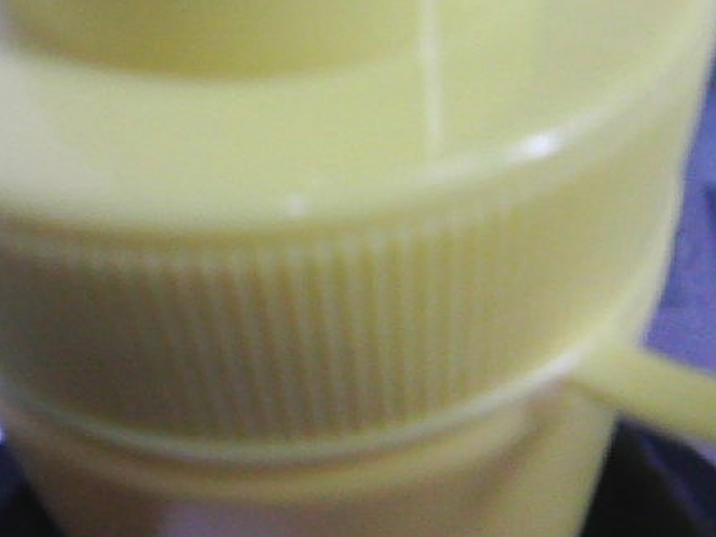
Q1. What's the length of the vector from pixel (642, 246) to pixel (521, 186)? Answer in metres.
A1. 0.031 metres

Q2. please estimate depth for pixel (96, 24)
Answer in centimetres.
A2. 6.3 centimetres

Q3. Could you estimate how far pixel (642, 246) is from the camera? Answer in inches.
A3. 3.4 inches

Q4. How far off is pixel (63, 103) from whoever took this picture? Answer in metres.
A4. 0.060 metres

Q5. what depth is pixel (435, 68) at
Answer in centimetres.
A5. 6.6 centimetres

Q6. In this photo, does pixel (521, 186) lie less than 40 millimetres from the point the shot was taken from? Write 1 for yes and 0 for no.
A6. 0

